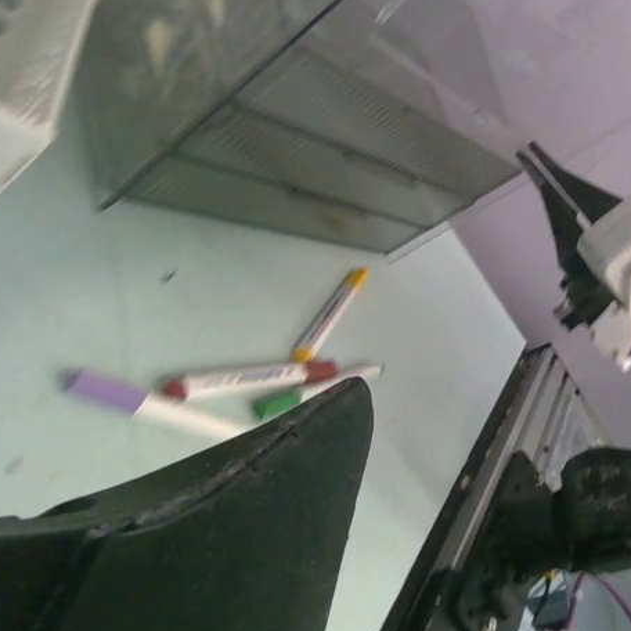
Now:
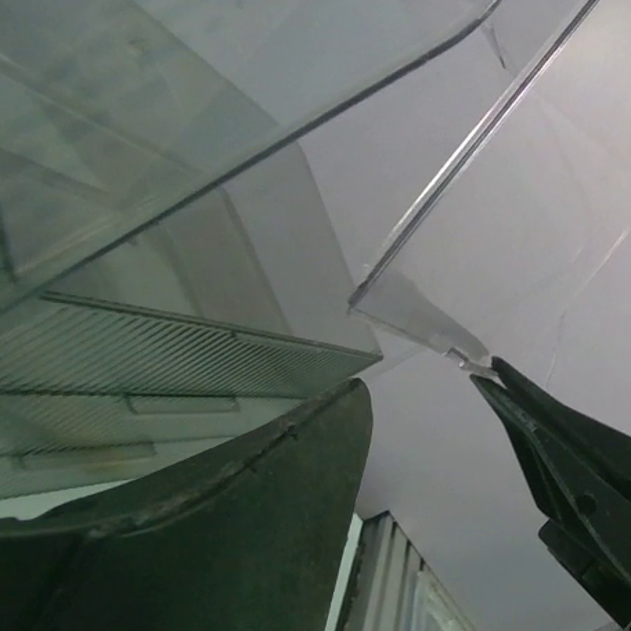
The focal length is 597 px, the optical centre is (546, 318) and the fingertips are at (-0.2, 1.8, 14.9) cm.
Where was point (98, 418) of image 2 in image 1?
[332, 169]
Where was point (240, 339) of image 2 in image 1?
[411, 119]
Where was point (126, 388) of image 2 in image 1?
[347, 145]
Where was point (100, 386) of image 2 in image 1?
[331, 139]
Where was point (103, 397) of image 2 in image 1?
[333, 149]
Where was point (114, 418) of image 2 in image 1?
[341, 172]
